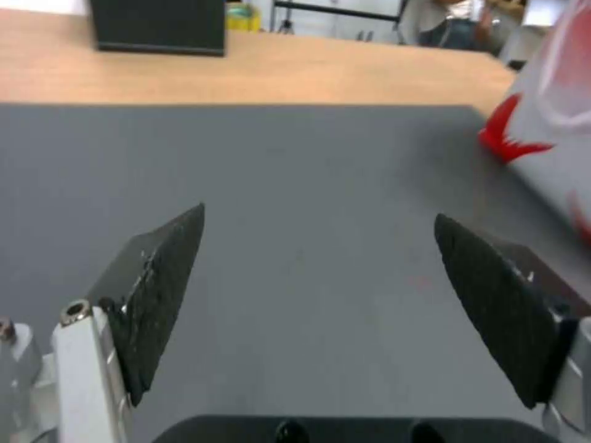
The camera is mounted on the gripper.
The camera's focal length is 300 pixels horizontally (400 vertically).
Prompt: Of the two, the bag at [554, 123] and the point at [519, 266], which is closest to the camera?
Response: The point at [519, 266]

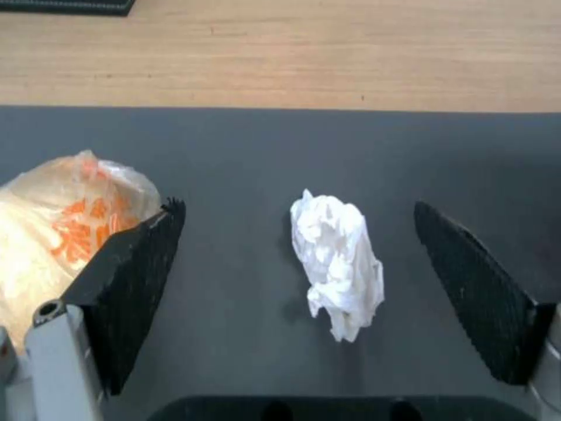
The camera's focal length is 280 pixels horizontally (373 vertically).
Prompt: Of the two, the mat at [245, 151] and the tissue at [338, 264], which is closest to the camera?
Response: The tissue

